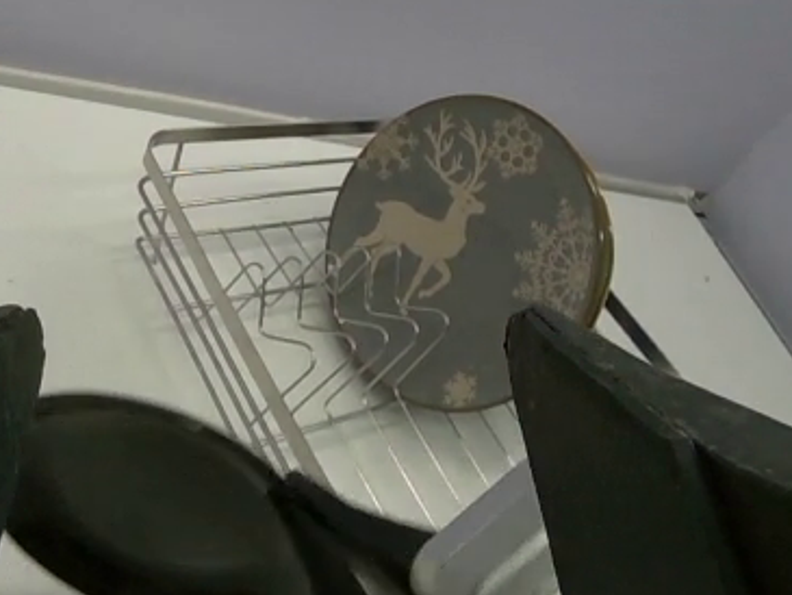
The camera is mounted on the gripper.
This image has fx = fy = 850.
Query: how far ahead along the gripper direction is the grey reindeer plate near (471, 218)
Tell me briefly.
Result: 28.1 centimeters along the approach axis.
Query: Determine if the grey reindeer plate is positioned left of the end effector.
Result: No
